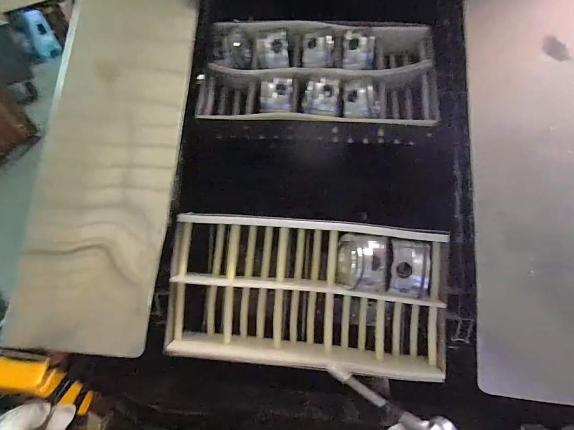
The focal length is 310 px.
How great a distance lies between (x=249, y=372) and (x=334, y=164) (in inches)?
21.06

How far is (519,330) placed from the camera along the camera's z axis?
0.398 m

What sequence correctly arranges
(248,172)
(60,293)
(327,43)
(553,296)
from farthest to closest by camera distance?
1. (248,172)
2. (327,43)
3. (60,293)
4. (553,296)

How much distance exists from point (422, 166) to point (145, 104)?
71.79 inches

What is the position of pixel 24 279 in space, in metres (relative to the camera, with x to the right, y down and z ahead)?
(-0.366, 0.090, 0.431)

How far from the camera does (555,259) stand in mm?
407

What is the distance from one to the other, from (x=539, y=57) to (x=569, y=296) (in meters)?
0.345

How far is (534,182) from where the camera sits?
419mm

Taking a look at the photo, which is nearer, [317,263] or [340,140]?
[317,263]

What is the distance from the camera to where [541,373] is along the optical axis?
385 millimetres

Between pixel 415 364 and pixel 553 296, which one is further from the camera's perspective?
pixel 415 364

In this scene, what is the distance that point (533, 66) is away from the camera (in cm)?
45.8

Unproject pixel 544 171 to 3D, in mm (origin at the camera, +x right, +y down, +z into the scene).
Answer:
(352, -59, 423)

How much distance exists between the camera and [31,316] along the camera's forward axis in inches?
16.81

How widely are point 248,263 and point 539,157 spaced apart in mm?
456

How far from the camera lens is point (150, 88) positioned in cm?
191.6

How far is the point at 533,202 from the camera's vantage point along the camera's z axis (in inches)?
16.43

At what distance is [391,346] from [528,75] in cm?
46.7

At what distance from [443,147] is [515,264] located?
0.746ft

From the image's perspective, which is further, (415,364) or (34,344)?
(415,364)

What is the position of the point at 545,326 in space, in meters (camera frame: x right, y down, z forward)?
(0.332, 0.143, 0.397)

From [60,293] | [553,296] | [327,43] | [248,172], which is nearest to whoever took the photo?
[553,296]

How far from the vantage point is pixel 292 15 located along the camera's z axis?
0.754 metres
